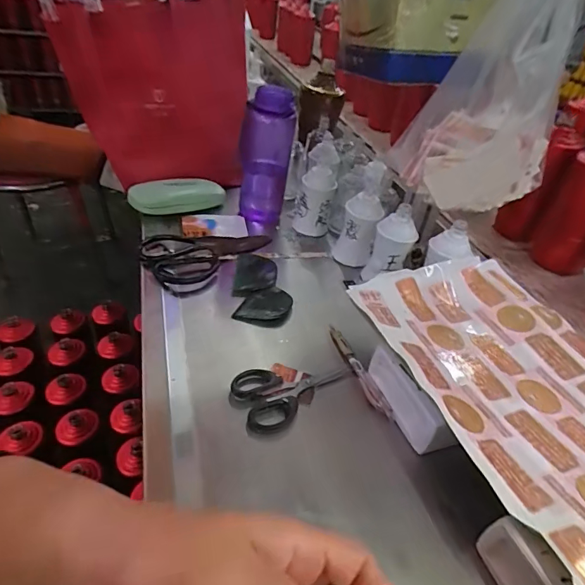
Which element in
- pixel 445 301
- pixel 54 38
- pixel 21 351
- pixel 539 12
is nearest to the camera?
pixel 539 12

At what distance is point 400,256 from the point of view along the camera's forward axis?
0.583 metres

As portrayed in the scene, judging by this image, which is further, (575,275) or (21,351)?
(21,351)

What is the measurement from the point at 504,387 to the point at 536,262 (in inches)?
12.95

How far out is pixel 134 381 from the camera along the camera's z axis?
36.22 inches

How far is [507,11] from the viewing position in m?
0.414

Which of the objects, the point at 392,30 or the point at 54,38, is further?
the point at 54,38

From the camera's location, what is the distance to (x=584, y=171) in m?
0.581

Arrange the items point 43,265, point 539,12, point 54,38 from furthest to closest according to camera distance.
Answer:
1. point 43,265
2. point 54,38
3. point 539,12

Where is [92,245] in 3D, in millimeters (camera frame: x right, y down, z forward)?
(-778, -181, 1679)

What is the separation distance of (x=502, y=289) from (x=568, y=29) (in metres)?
0.274

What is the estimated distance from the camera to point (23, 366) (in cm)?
91.2

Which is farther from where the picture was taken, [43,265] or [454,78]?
[43,265]

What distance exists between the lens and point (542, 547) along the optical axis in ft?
0.983

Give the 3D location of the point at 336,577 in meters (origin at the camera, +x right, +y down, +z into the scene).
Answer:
(0.020, 0.133, 0.201)

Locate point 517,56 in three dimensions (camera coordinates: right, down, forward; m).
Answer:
(0.215, -0.225, 0.412)

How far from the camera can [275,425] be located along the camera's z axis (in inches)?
15.93

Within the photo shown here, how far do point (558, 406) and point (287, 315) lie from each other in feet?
0.974

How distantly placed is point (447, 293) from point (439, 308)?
2.4 cm

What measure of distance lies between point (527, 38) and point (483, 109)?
0.238ft

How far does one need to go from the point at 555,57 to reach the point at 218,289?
1.419ft

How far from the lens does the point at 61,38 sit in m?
0.626

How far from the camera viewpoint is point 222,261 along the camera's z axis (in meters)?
0.593
